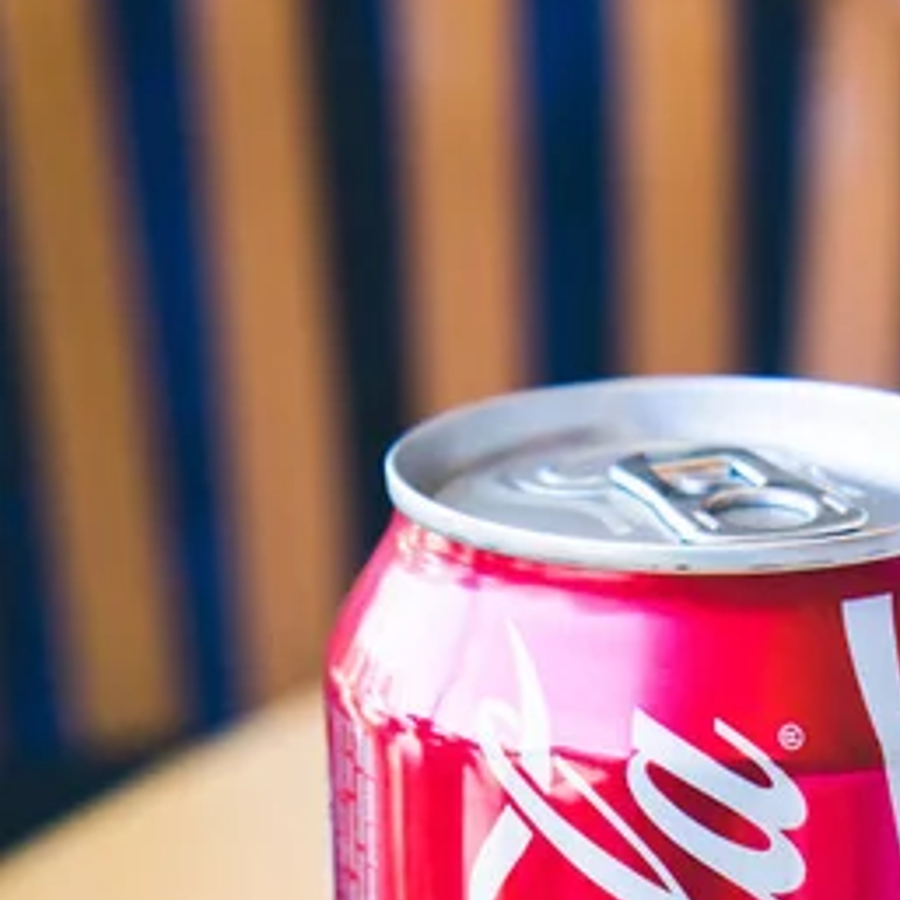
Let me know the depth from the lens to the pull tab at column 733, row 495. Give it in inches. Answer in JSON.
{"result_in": 13.8}
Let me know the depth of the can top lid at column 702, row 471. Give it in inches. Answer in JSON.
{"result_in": 14.0}
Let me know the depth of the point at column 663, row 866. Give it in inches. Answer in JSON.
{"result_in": 12.9}
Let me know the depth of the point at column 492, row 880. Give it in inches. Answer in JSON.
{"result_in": 13.2}
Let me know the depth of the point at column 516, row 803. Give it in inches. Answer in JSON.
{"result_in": 13.1}
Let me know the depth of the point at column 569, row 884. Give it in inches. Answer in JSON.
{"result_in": 13.0}
